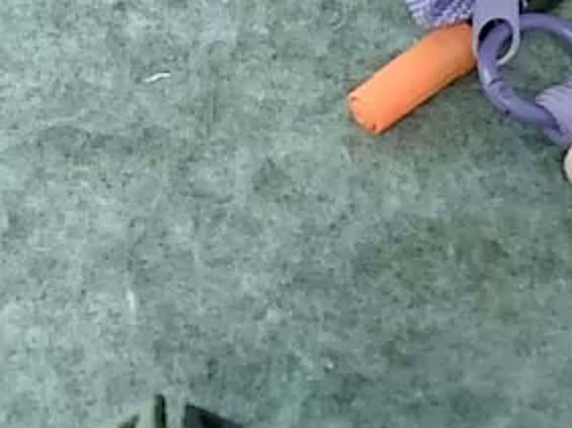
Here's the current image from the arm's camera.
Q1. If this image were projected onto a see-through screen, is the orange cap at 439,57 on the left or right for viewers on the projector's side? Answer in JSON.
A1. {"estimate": "right"}

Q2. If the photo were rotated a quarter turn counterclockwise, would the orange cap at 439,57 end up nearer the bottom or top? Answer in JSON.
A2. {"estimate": "top"}

